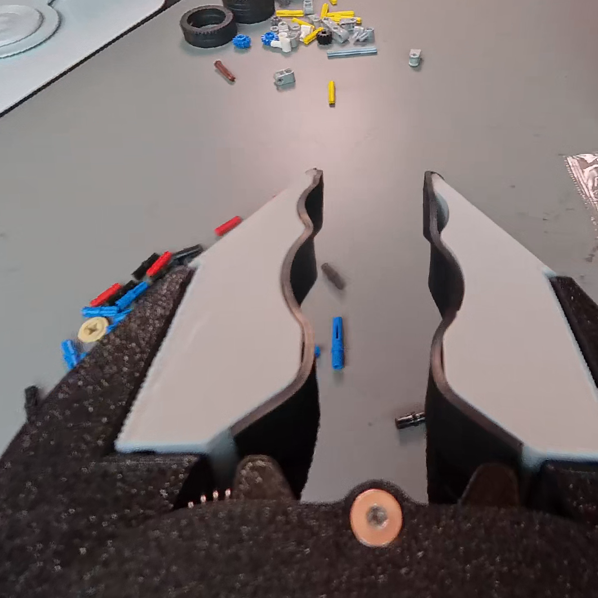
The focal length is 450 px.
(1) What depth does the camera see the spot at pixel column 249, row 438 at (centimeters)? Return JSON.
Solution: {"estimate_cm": 7.2}
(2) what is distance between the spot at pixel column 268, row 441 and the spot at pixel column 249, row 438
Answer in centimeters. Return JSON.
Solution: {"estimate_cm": 0.5}
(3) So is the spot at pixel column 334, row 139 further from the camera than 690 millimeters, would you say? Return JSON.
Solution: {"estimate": false}
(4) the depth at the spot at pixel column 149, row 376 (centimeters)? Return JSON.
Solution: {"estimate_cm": 8.0}
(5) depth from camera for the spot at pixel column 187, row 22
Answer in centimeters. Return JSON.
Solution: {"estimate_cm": 34.8}
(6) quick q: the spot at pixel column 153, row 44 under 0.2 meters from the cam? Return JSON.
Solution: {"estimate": false}
